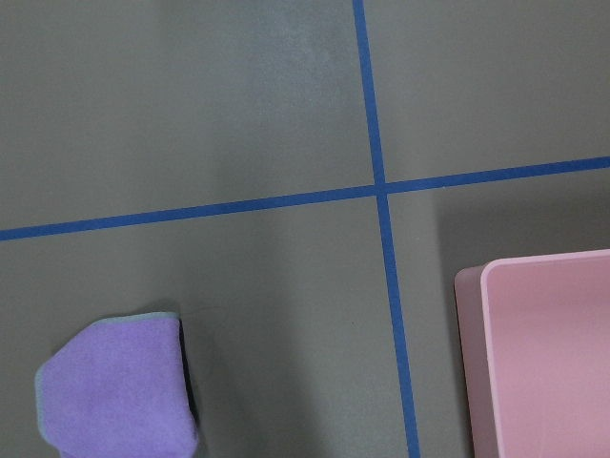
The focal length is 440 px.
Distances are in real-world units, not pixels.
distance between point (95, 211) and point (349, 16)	30.6 cm
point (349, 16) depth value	42.2 cm
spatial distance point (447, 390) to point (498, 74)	29.2 cm
